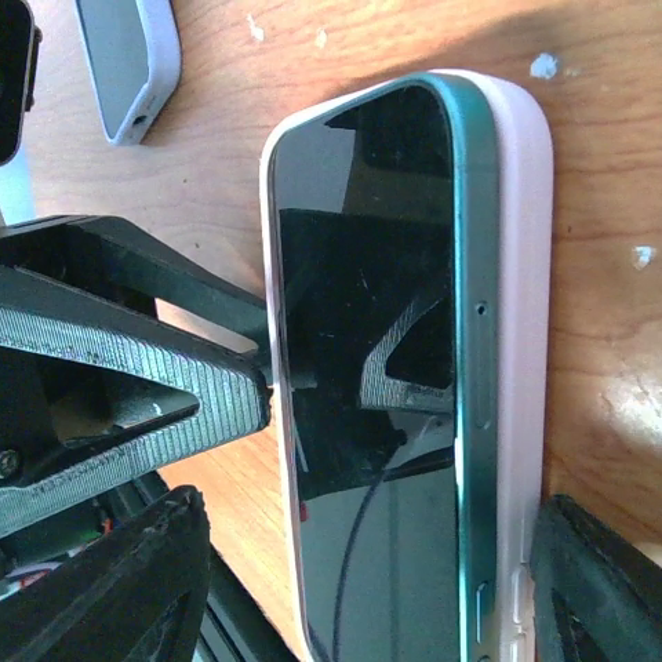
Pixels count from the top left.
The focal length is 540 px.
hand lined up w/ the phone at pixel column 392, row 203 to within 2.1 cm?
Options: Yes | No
No
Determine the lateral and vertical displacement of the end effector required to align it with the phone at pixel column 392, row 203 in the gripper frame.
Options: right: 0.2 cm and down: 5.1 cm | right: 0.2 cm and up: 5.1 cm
right: 0.2 cm and up: 5.1 cm
